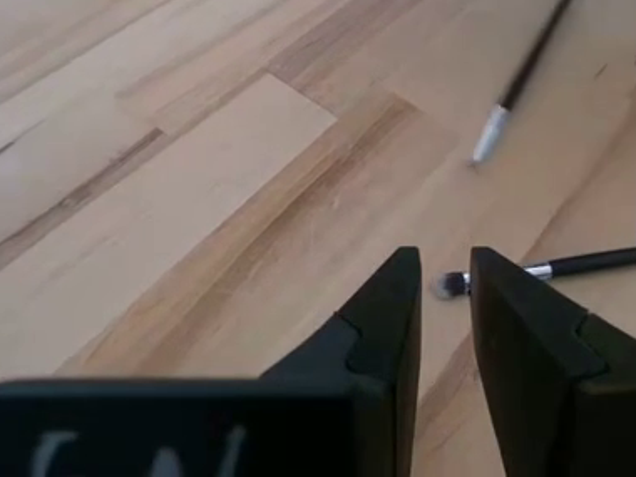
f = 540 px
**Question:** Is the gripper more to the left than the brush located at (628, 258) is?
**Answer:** yep

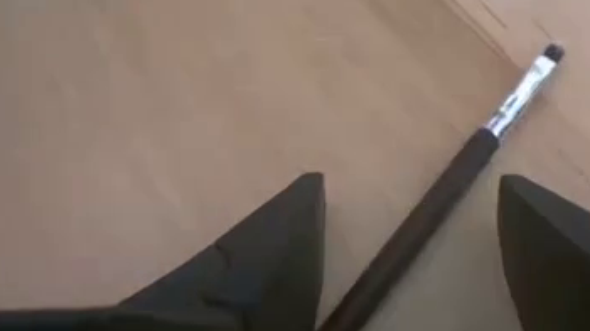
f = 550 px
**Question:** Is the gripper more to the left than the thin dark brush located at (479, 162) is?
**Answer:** yep

